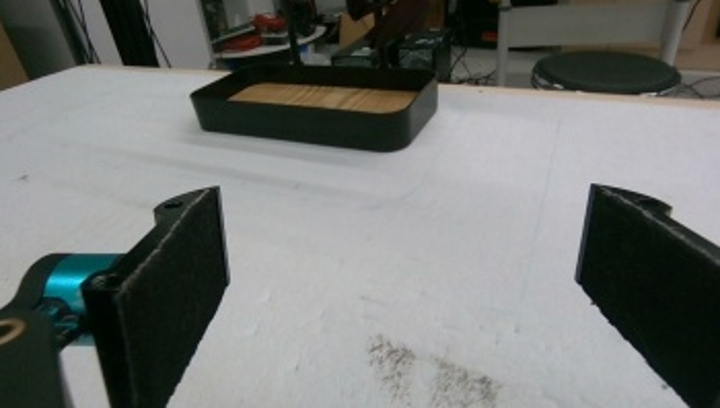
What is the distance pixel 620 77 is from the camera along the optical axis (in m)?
1.001

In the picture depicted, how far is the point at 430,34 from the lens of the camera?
1.835 meters

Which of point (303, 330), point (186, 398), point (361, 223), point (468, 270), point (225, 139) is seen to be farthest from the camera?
point (225, 139)

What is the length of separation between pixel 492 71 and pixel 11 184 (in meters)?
2.363

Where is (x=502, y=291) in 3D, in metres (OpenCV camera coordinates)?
(0.062, 0.038, 0.197)

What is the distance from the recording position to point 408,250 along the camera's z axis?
226 millimetres

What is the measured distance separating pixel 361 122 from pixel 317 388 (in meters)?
0.191

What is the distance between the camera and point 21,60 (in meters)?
2.112

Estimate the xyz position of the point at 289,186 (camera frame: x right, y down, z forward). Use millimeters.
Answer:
(-46, -12, 291)

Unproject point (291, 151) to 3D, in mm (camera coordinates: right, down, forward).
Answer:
(-52, -39, 334)

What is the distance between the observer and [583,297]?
18.9cm

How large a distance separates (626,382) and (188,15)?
2603 mm

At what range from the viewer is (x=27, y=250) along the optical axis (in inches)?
10.19

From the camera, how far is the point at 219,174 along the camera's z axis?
31.6 cm

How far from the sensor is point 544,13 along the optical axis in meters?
1.646

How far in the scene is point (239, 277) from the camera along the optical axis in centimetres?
22.1

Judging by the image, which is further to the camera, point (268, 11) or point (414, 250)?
point (268, 11)

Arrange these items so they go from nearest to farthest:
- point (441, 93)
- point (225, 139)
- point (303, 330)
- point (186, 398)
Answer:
point (186, 398)
point (303, 330)
point (225, 139)
point (441, 93)

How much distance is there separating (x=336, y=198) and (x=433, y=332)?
0.115 meters

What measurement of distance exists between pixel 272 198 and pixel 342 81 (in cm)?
17.5

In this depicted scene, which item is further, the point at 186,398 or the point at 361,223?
the point at 361,223

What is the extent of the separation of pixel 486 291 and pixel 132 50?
1455mm

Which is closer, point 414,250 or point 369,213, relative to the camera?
point 414,250
